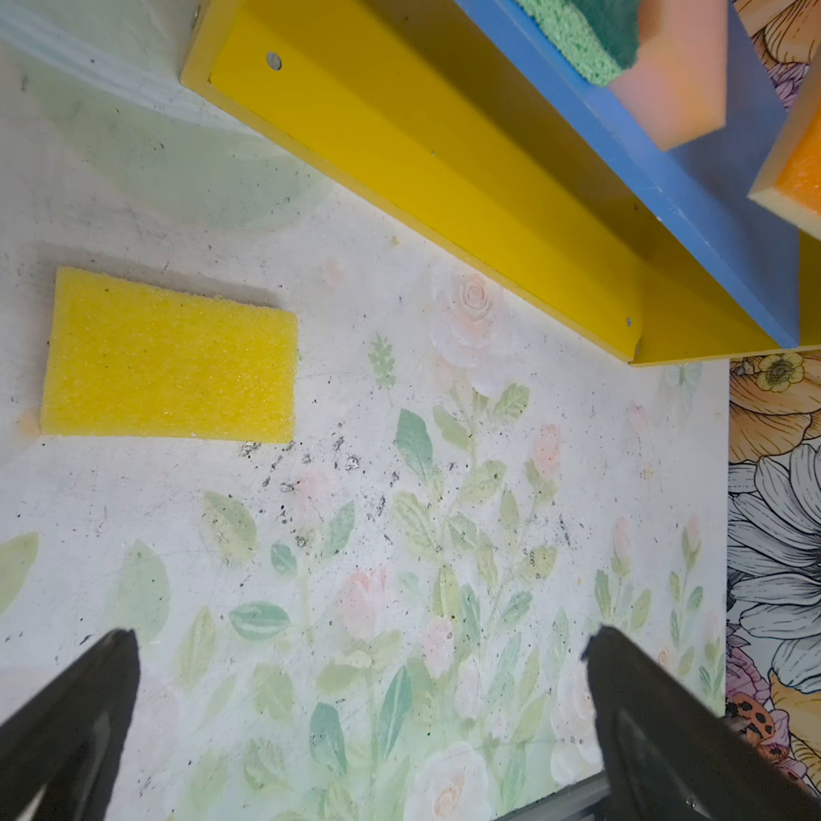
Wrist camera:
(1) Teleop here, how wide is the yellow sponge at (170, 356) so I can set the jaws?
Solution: 65 mm
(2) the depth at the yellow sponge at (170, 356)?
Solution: 222 mm
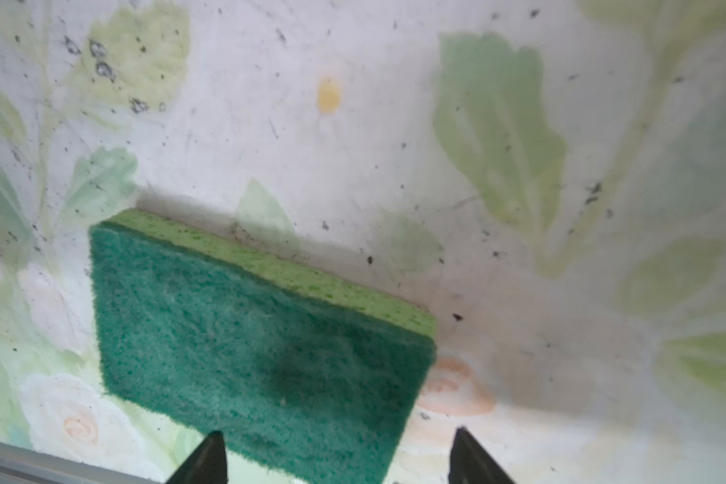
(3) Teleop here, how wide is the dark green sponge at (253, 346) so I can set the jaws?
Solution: 72 mm
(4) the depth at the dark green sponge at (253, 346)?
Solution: 105 mm
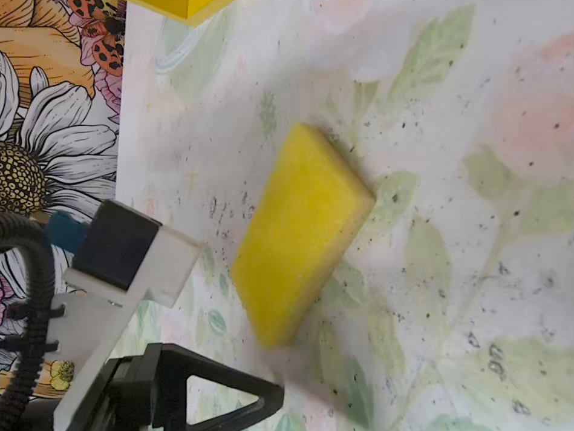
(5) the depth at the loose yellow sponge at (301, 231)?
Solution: 234 mm
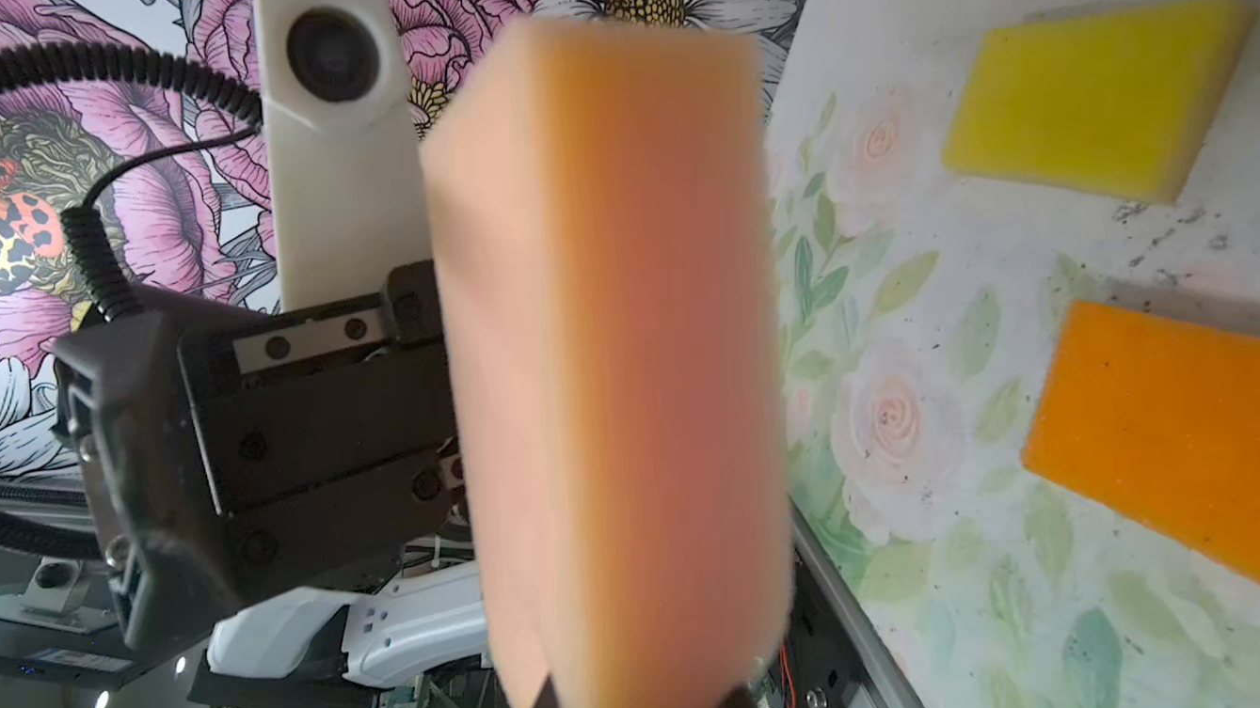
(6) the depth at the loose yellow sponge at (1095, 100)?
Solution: 265 mm
